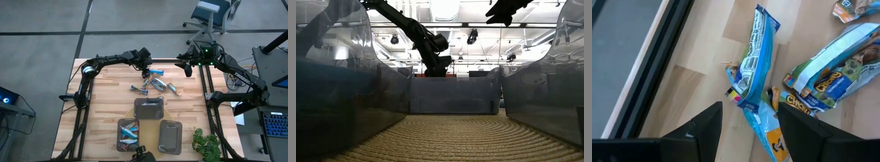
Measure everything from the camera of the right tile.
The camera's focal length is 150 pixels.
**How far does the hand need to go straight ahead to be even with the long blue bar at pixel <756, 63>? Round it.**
0.04 m

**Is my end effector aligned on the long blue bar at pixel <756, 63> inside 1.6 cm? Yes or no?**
No

